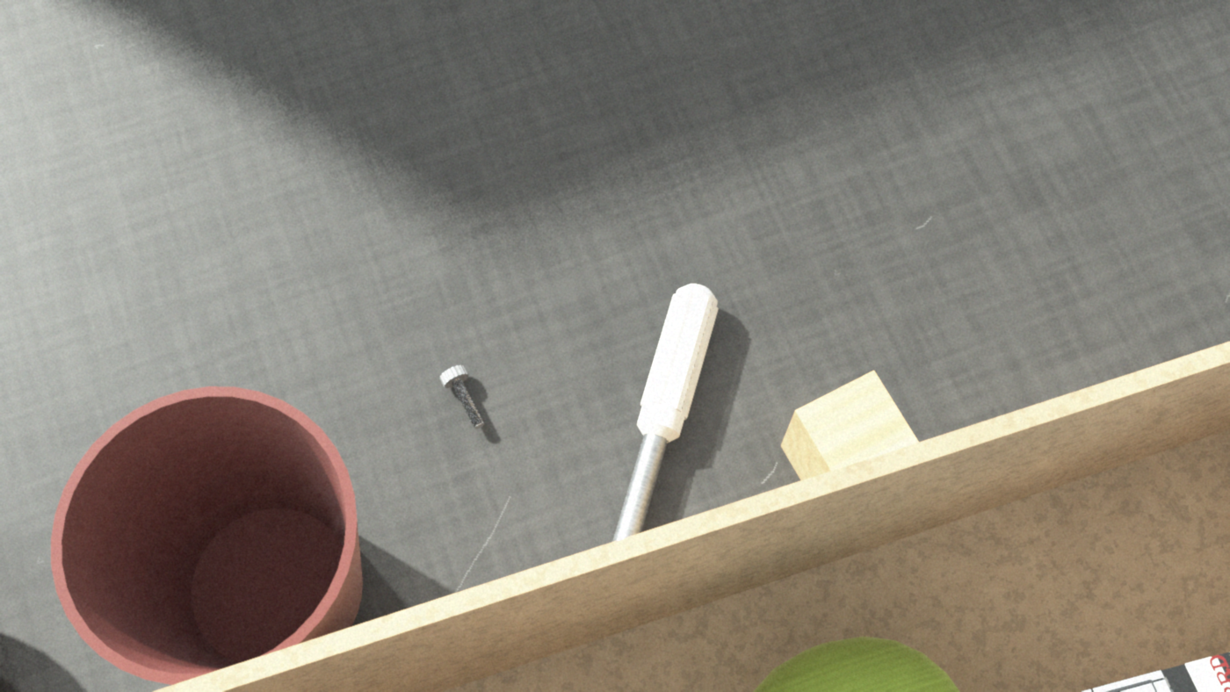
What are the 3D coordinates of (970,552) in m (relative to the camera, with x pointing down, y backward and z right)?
(0.070, -0.475, 0.121)

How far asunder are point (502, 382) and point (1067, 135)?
235 millimetres

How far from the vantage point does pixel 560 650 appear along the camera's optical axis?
1.506ft

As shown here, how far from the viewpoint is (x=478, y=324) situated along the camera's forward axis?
50.7 cm

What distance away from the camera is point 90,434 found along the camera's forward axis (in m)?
0.492

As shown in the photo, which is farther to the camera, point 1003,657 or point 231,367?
point 231,367

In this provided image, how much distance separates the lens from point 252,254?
1.694 ft

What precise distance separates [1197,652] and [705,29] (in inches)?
11.39

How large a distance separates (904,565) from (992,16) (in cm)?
22.5

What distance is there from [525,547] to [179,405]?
131 mm

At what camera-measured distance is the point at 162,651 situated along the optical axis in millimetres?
414

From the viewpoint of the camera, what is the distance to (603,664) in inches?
18.18

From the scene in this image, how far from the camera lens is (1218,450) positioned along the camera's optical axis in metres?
0.488

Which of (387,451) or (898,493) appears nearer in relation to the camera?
(898,493)

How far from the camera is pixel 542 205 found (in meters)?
0.524

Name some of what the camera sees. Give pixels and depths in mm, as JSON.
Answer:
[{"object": "bolt", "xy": [456, 382], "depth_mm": 492}, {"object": "screwdriver", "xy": [668, 395], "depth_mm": 481}]

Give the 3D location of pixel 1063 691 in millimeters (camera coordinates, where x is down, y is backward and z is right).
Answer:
(113, -459, 147)

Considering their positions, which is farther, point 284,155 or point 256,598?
point 284,155
